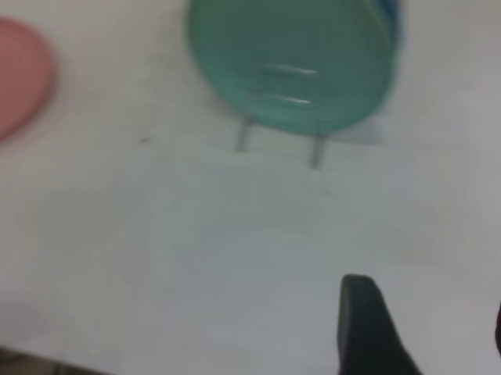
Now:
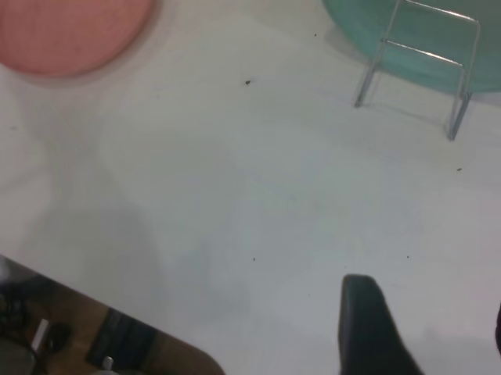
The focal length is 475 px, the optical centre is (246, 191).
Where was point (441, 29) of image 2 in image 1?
[294, 86]
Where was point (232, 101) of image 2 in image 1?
[133, 157]
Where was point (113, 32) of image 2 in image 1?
[14, 108]
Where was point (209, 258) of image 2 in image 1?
[123, 294]
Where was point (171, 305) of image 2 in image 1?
[89, 344]
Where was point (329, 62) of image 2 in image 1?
[212, 119]
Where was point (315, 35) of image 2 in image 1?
[198, 100]
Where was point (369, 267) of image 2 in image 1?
[267, 278]
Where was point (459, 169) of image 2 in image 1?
[325, 191]
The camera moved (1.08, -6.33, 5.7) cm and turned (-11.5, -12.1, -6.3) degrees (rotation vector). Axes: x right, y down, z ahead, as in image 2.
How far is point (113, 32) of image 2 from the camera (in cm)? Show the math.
Match in image 1: (14, 108)
Lens distortion: small
With the camera's turn undone = (14, 108) rotated by (11.5, 12.1, 6.3) degrees = (134, -5)
Disparity in y = -5 − 32 = -37 px
Pixels from centre = -5 − 191 = -196 px
Depth = (focal length × move down − pixels from centre × move ahead) ÷ disparity = (475 × (-6.33) − (-196) × 5.7) ÷ (-37) = (-3006.75 − (-1117.2)) ÷ (-37) = -1889.55 ÷ (-37) = 51.1 cm
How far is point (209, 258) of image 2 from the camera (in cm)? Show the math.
Match in image 1: (123, 294)
Lens distortion: small
With the camera's turn undone = (123, 294) rotated by (11.5, 12.1, 6.3) degrees = (223, 187)
Disparity in y = 187 − 258 = -71 px
Pixels from centre = 187 − 191 = -4 px
Depth = (focal length × move down − pixels from centre × move ahead) ÷ disparity = (475 × (-6.33) − (-4) × 5.7) ÷ (-71) = (-3006.75 − (-22.8)) ÷ (-71) = -2983.95 ÷ (-71) = 42.0 cm
